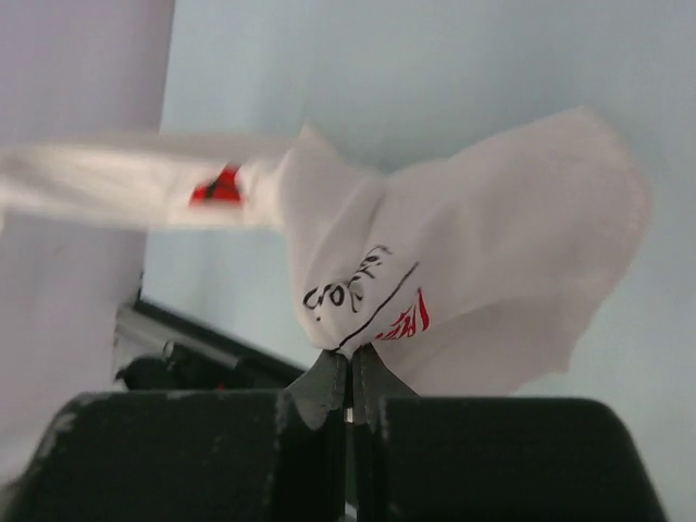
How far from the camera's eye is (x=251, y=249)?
67.2 cm

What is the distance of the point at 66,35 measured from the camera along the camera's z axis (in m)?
0.715

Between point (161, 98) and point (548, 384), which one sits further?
point (161, 98)

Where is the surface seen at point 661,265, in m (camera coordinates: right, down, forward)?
(0.274, 0.011, 0.384)

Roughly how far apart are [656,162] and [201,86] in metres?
0.652

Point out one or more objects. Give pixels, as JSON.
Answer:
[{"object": "white t-shirt", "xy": [468, 239]}]

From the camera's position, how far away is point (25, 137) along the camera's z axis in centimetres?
69.6

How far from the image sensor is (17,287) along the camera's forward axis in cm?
72.8

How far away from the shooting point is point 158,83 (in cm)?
85.5

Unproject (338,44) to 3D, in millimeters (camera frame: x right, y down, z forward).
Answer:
(-22, -272, 557)

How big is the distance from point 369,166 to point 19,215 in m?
0.604

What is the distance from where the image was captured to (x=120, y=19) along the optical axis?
2.541ft

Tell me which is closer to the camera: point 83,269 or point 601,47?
point 601,47

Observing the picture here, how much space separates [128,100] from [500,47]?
0.693 m

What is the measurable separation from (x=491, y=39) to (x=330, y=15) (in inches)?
8.85

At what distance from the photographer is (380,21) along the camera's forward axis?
0.522 m

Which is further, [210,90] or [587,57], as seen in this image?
[210,90]

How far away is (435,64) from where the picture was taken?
48.4 cm
